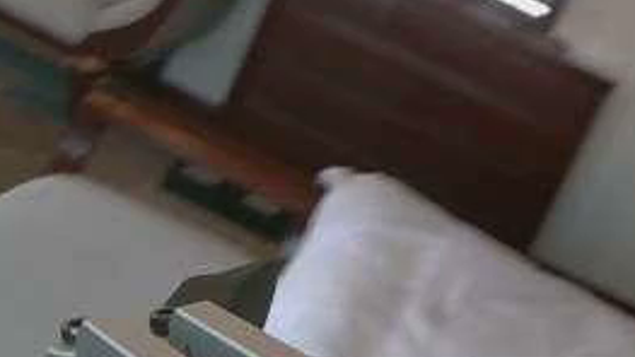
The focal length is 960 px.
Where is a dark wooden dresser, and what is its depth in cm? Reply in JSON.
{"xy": [382, 71], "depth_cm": 313.5}
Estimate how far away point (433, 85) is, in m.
3.13
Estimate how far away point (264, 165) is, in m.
1.72
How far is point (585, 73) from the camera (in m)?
3.11
